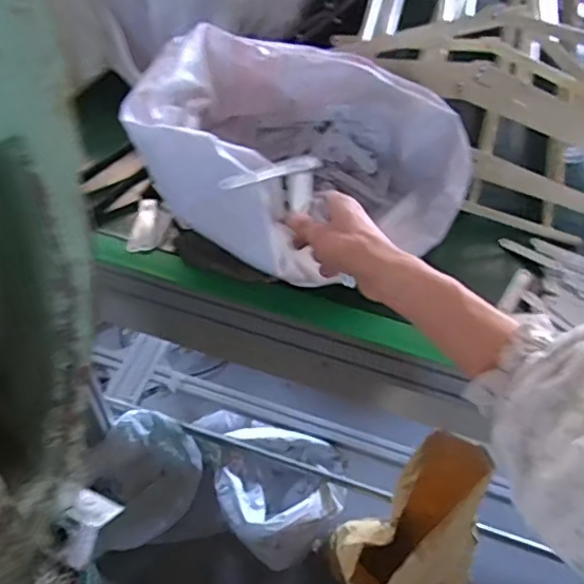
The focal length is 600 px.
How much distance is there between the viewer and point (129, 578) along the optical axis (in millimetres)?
1242

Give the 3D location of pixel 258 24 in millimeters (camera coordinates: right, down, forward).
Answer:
(-54, -436, 977)

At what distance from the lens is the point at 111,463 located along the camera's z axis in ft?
4.27

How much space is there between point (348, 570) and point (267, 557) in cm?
40.1

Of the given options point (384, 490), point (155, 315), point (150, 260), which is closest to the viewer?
point (150, 260)

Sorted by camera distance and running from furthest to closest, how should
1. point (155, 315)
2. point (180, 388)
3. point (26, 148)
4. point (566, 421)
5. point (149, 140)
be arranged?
point (180, 388)
point (155, 315)
point (149, 140)
point (566, 421)
point (26, 148)

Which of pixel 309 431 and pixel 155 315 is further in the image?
pixel 309 431

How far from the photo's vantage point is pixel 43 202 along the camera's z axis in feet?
0.55

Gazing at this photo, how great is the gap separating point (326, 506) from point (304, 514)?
0.09 meters

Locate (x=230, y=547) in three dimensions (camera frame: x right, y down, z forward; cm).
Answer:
(-14.0, 57.9, 135.8)

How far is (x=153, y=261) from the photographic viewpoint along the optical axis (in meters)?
0.80

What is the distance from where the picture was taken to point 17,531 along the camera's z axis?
0.20 meters

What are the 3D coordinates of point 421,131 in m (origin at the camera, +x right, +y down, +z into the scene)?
(0.166, -0.207, 0.772)

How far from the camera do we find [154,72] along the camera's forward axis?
676mm

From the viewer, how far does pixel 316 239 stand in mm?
483

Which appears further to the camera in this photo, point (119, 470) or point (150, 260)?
point (119, 470)

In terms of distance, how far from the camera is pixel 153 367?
1459 mm

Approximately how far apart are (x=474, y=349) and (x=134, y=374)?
1.19m

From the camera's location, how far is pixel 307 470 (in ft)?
4.46

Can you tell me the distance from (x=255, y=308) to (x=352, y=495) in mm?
706

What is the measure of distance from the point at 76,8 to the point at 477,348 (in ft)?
2.72

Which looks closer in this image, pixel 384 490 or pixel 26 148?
pixel 26 148

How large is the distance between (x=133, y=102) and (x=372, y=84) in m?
0.29
